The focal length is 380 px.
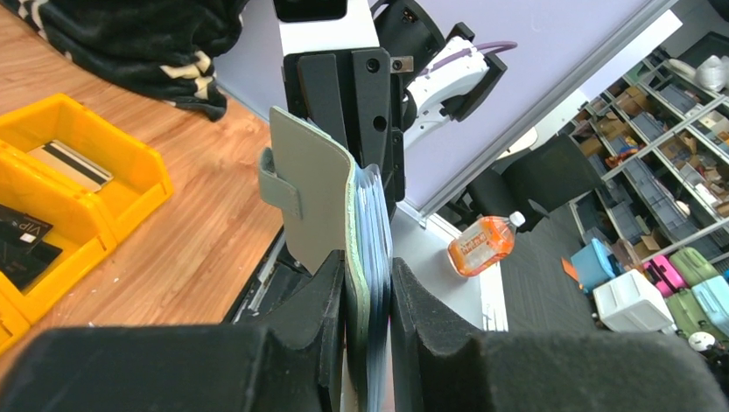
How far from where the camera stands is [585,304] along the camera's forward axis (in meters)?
3.345

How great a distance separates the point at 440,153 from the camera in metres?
0.900

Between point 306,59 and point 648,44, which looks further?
point 648,44

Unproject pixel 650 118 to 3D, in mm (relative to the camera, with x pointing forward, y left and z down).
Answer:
(4712, -3671, -1123)

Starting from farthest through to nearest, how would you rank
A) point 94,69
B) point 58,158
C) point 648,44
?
point 648,44 → point 94,69 → point 58,158

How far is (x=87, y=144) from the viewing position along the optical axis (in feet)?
1.751

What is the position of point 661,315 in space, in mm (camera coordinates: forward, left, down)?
(2926, -2375, 875)

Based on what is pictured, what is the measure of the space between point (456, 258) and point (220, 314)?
0.585 meters

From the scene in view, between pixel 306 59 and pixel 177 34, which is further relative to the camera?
pixel 177 34

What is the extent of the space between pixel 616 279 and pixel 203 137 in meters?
3.665

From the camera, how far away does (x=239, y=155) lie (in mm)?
737

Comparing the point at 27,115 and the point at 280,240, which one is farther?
the point at 280,240

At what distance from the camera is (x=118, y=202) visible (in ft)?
1.749

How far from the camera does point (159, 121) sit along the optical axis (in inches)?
26.34

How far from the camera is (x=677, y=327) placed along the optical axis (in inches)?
118.57

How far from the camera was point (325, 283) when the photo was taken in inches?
4.03

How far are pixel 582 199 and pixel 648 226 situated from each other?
100.7 cm

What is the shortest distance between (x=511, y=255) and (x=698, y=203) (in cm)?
237.0

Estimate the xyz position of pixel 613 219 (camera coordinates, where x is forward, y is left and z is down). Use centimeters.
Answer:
(421.8, -284.3, 16.0)

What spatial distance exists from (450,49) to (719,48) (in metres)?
5.923

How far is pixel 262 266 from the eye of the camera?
61.1 centimetres

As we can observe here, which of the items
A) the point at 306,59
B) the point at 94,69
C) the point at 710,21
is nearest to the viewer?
the point at 306,59

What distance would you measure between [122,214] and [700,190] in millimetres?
4994
